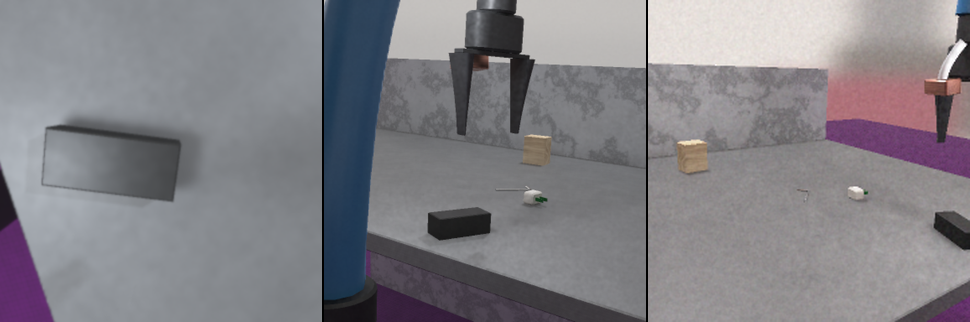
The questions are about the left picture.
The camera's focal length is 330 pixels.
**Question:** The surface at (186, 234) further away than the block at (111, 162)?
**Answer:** Yes

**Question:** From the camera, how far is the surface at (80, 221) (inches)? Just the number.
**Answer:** 9.6

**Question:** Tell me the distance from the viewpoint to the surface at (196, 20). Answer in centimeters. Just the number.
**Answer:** 22.0

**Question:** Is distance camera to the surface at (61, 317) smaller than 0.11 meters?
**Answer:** No

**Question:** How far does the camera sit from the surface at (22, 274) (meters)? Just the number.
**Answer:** 0.941

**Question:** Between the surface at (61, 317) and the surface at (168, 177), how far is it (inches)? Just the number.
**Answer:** 5.7

